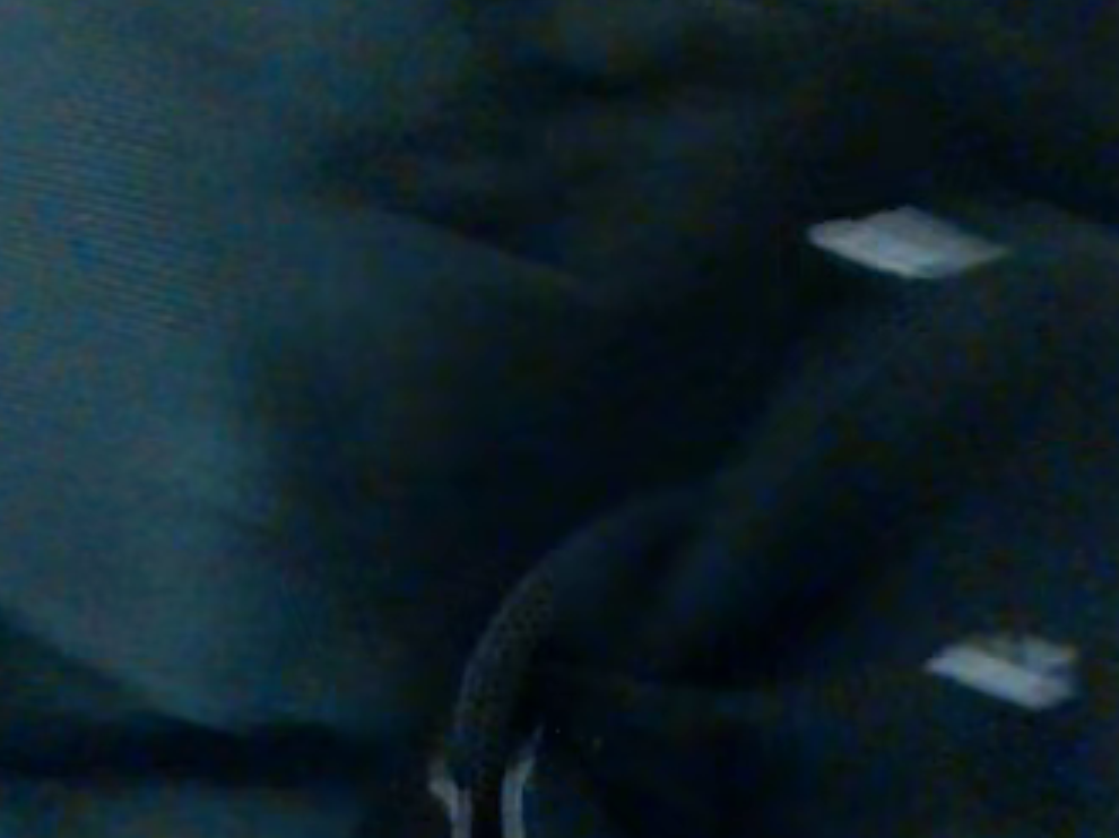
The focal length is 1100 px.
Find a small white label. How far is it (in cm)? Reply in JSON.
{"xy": [910, 245], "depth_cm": 12.3}
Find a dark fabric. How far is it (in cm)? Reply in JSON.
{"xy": [239, 266], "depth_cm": 13.8}
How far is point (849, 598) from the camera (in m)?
0.120
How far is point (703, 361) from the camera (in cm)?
12.5
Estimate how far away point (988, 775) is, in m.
0.116
